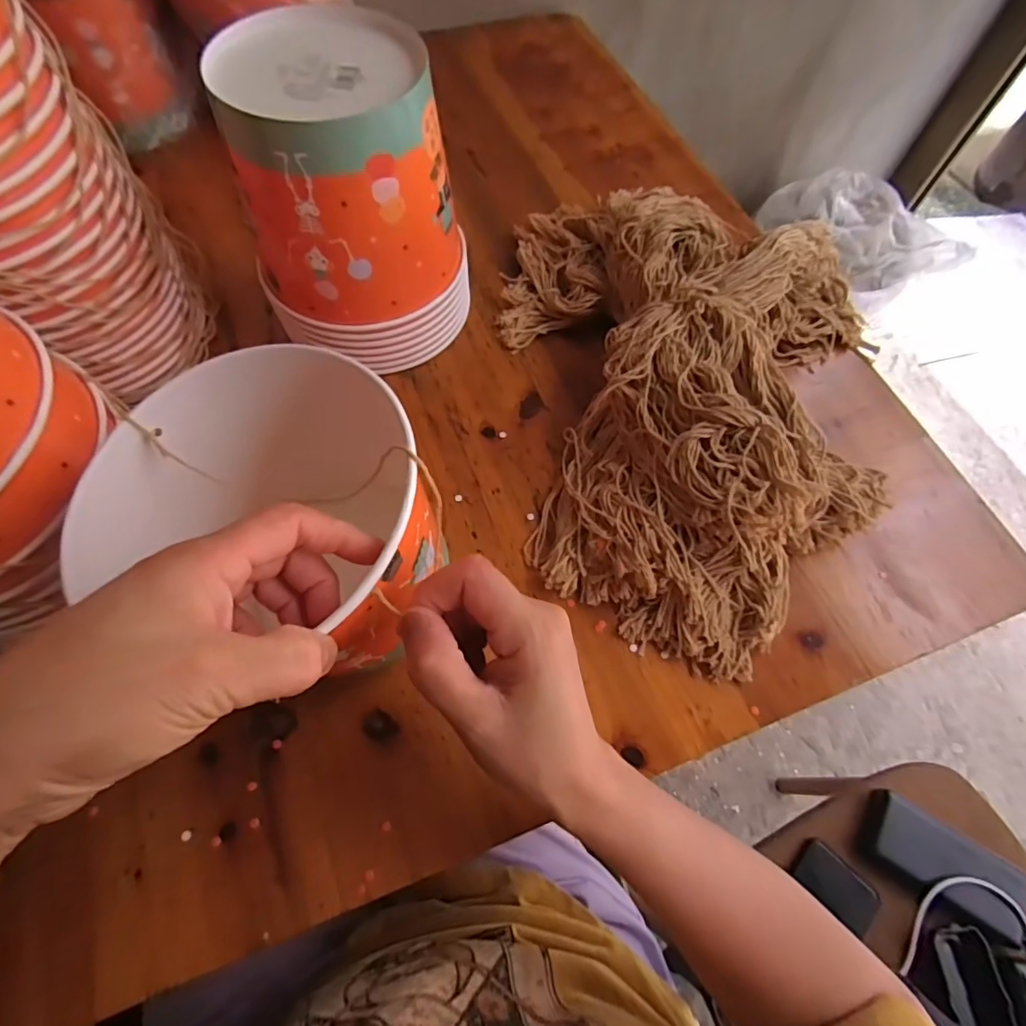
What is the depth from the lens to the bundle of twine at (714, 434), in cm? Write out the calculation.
Opposite edges: (695, 196), (695, 672)
Actual size across the line of sight ~ 36.3 cm
Apparent size = 672 - 196 = 476 px
Focal length ~ 540 px
Distance = focal length * actual size / apparent size = 540 * 36.3 / 476 = 41.2 cm
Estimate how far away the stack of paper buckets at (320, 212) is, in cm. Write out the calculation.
Opposite edges: (294, 6), (402, 372)
Actual size across the line of sight ~ 28.0 cm
Apparent size = sqrt((402 - 294)**2 + (372 - 6)**2) = 382 px
Distance = focal length * actual size / apparent size = 540 * 28.0 / 382 = 39.6 cm
